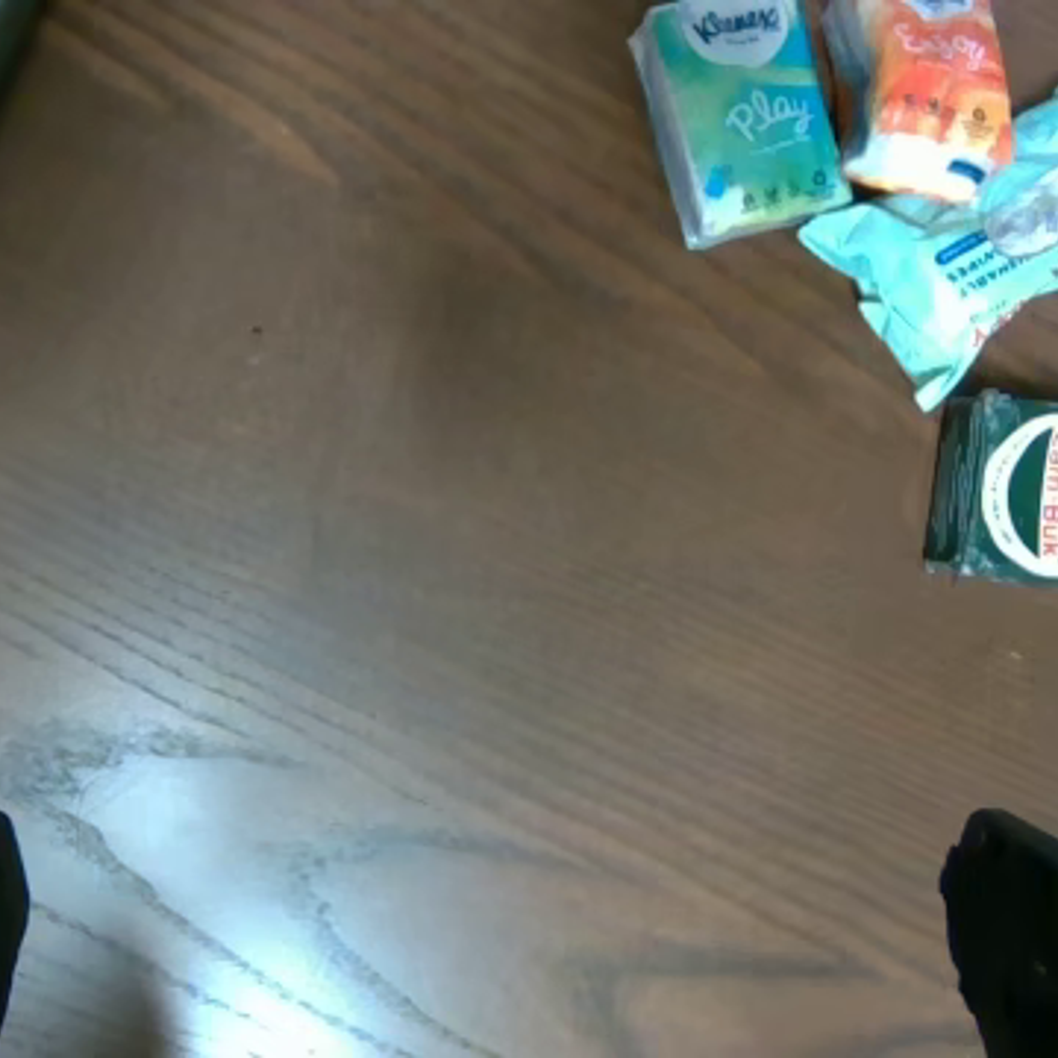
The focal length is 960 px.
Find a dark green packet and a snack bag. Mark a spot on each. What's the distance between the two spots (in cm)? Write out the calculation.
Dark green packet: at (1041, 459), depth ≈ 32.2 cm
Snack bag: at (918, 60), depth ≈ 28.8 cm
Difference in the image plane ≈ 13.2 cm
Depth difference = 32.2 − 28.8 = 3.4 cm
Total distance = √(difference in the image plane² + depth difference²) = √(13.2² + 3.4²) = 13.6 cm
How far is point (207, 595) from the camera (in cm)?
31.3
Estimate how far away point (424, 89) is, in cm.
31.6
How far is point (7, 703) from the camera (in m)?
0.306
